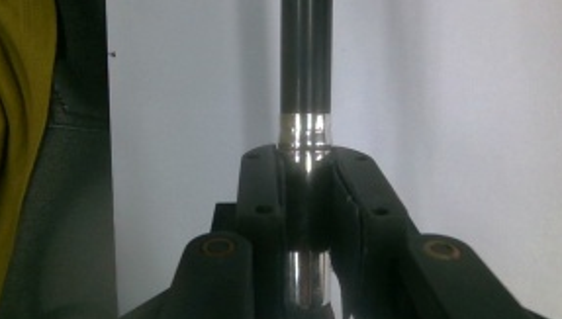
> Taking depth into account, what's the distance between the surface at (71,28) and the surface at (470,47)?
229 mm.
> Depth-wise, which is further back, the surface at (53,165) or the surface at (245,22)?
The surface at (53,165).
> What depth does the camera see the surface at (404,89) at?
162 mm.
